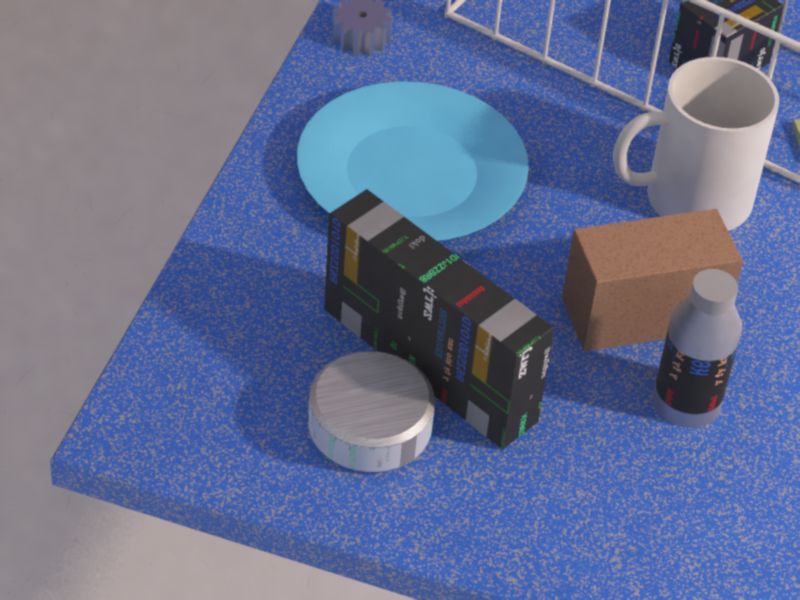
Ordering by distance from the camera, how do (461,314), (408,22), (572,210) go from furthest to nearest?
(408,22), (572,210), (461,314)

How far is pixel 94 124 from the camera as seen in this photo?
8.849ft

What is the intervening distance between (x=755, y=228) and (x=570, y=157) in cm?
15.5

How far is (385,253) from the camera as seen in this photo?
1.435 meters

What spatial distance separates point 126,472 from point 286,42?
1481 mm

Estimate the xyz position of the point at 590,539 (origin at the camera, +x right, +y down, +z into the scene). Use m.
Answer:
(0.126, 0.159, 1.406)

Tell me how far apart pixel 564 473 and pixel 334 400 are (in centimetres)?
16.5

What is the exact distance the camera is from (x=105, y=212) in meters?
2.592

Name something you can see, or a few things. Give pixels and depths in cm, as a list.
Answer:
- can (371,411): 142.4 cm
- box (437,317): 142.6 cm

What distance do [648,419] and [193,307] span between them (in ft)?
1.098

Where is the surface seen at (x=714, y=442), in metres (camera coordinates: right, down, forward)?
(0.218, 0.099, 1.469)

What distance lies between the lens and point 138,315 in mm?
1517

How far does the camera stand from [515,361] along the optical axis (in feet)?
4.544

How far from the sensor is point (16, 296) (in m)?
2.489

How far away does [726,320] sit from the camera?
141.1 cm

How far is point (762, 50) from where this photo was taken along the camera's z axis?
5.660 ft

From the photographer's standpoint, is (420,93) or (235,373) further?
(420,93)

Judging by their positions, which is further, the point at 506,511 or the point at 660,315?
the point at 660,315
